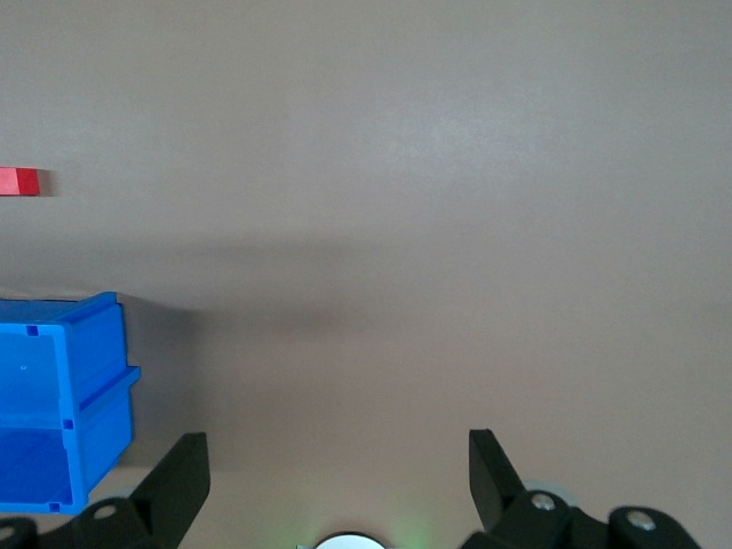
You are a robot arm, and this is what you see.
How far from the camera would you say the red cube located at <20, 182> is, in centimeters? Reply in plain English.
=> The red cube located at <20, 182> sits 59.3cm from the camera.
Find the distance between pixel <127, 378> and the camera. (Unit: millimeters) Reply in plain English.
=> Relative to the camera, pixel <127, 378> sits at a depth of 634mm.
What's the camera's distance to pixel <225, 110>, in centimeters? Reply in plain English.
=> From the viewpoint of this photo, pixel <225, 110> is 58.4cm away.
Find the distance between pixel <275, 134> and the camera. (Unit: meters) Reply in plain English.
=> In camera coordinates, pixel <275, 134> has a depth of 0.588m.
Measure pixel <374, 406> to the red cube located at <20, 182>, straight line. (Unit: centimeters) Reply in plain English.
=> Measured point to point, pixel <374, 406> and the red cube located at <20, 182> are 58.5cm apart.
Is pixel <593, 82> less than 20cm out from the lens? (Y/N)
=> N
